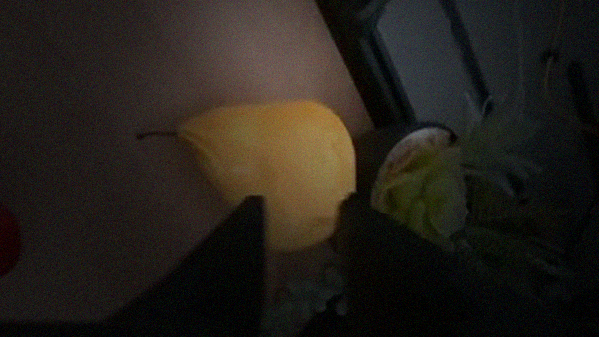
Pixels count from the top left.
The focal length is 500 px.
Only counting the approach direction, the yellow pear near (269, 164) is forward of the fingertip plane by 12.6 centimeters.
